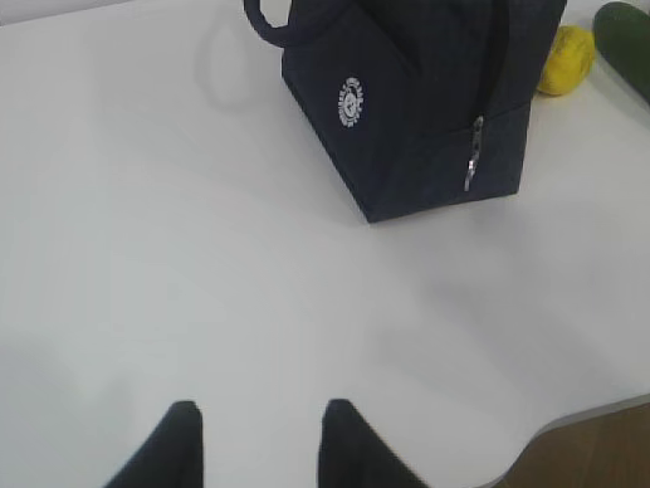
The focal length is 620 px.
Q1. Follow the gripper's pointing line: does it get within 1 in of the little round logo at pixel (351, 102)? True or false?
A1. False.

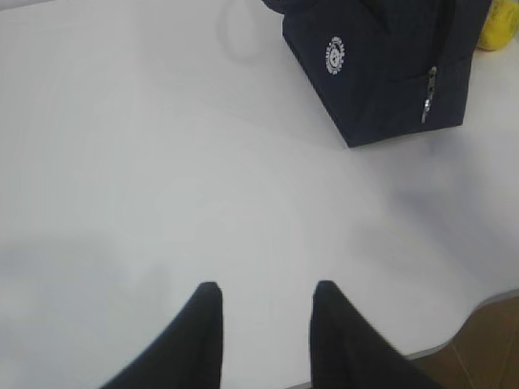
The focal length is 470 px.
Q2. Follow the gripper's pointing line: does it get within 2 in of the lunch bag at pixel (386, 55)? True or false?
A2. False.

